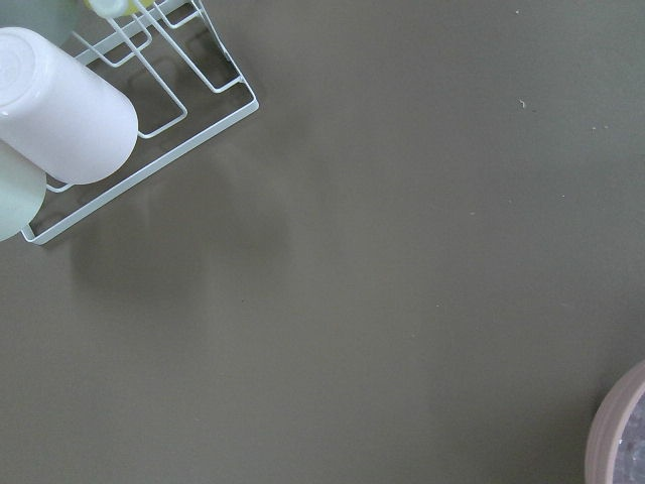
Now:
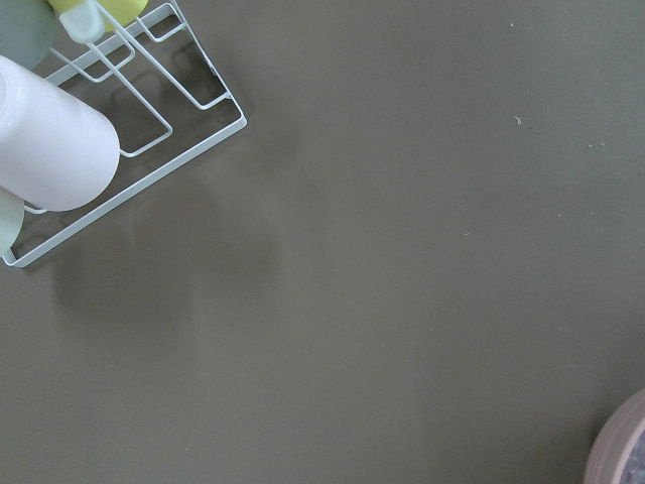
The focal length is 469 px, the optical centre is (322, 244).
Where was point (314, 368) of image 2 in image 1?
[323, 342]
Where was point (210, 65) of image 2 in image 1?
[224, 50]
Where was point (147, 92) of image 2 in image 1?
[164, 76]
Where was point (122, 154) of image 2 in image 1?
[139, 136]
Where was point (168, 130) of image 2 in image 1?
[183, 112]
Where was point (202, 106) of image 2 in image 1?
[216, 89]
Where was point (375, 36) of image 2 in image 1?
[384, 23]
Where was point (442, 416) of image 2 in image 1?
[447, 390]
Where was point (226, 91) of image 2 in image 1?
[239, 75]
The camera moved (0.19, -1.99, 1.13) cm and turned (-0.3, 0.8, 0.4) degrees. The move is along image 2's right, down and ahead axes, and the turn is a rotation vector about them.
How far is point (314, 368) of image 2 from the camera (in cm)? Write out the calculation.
Same point in image 1: (323, 342)
Lens distortion: small
With the camera's turn undone = (323, 342) rotated by (0.3, -0.8, -0.4) degrees = (317, 339)
Parallax in y = 339 - 368 = -29 px
Pixels from centre = 339 - 244 = 95 px
Depth = (focal length * move down - pixels from centre * move ahead) / parallax = (469 * (-1.99) - 95 * 1.13) / (-29) = (-933.31 - 107.35) / (-29) = -1040.66 / (-29) = 35.9 cm
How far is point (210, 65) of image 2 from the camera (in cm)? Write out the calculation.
Same point in image 1: (224, 50)
Lens distortion: small
With the camera's turn undone = (224, 50) rotated by (0.3, -0.8, -0.4) degrees = (216, 47)
Parallax in y = 47 - 65 = -18 px
Pixels from centre = 47 - 244 = -197 px
Depth = (focal length * move down - pixels from centre * move ahead) / parallax = (469 * (-1.99) - (-197) * 1.13) / (-18) = (-933.31 - (-222.61)) / (-18) = -710.7 / (-18) = 39.5 cm
